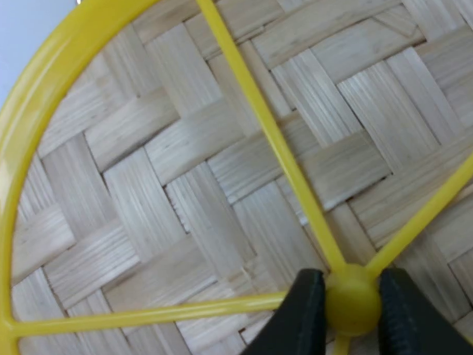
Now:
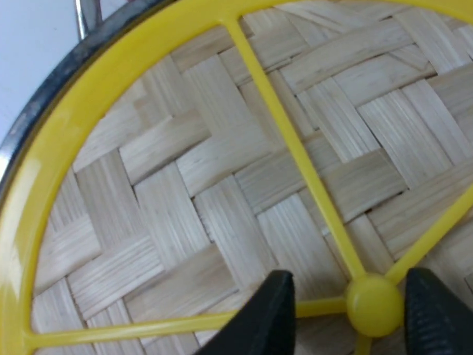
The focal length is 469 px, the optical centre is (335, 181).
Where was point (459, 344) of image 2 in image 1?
on the gripper
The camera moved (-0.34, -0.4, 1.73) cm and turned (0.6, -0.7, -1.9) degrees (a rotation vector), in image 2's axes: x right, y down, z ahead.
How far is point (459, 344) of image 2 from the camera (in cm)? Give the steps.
In image 1: it moves with the camera, so can't triangulate
Estimated depth ~ 8.0 cm
